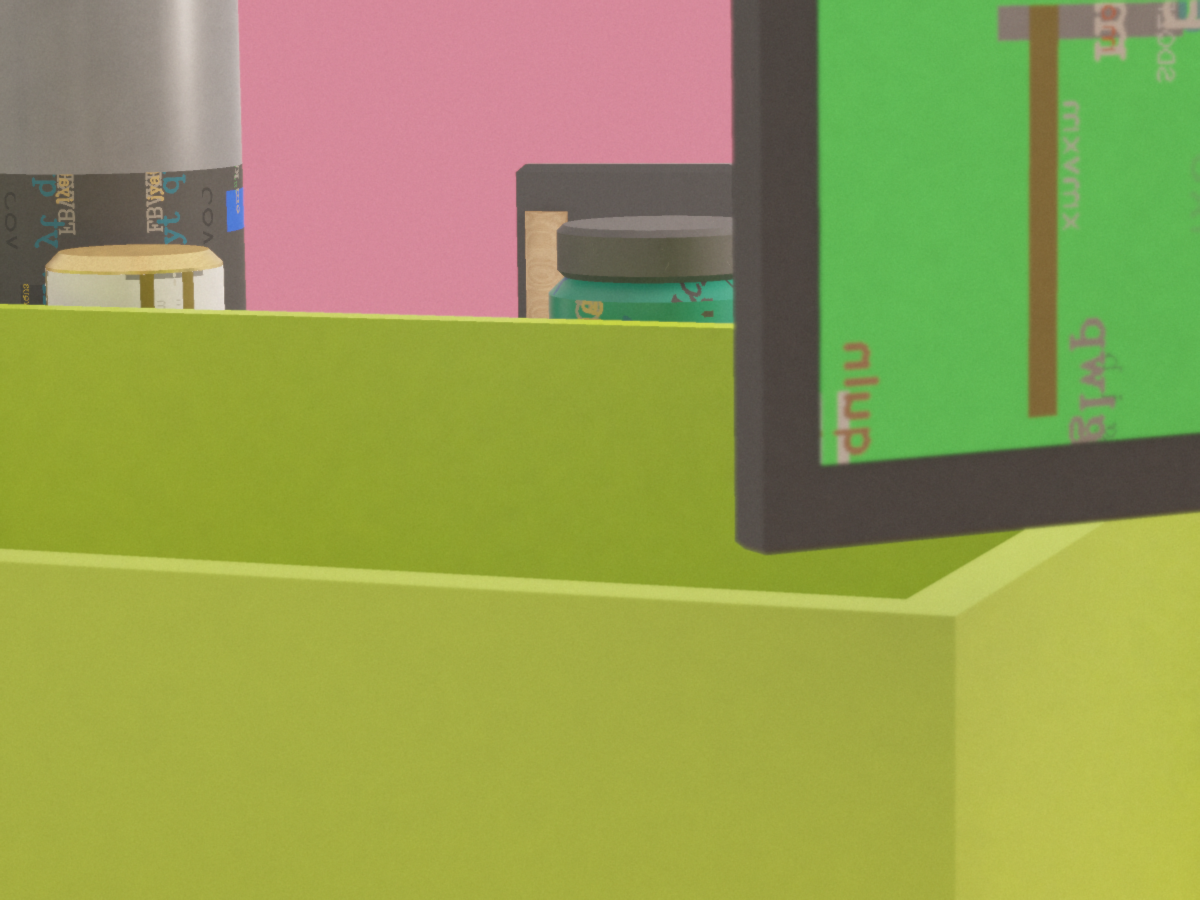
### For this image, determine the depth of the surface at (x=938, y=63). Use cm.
48.7cm

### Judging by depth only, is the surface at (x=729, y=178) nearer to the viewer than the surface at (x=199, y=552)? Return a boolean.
False

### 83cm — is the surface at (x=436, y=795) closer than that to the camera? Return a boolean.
True

